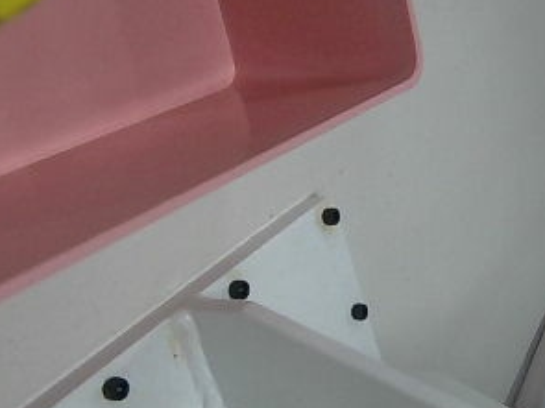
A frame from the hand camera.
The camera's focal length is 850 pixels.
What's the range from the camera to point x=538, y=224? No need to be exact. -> 25 inches
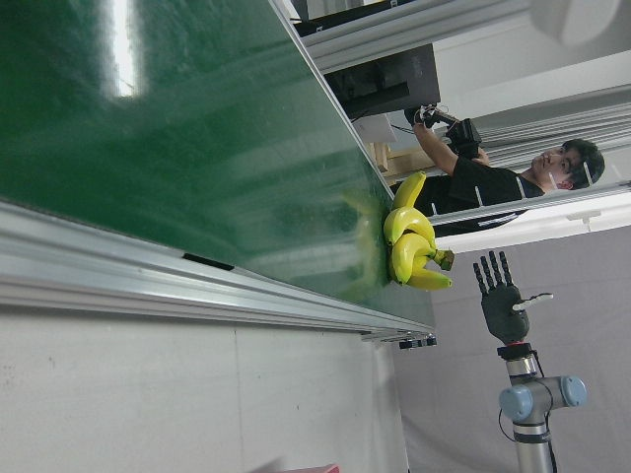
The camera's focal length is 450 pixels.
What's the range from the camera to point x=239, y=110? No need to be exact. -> 12 inches
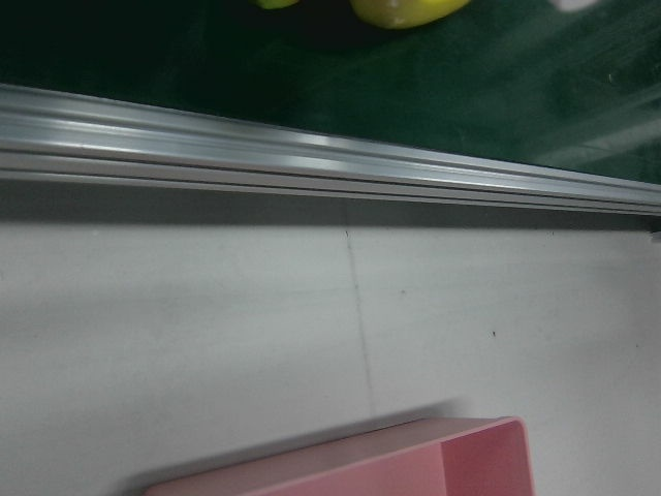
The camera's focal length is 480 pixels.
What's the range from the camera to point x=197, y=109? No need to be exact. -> 8 inches
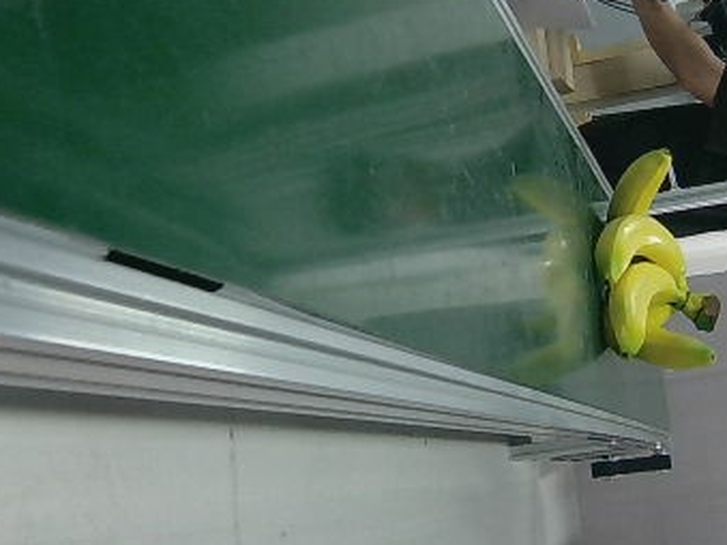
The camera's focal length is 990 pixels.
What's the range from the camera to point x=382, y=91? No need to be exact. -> 16 inches
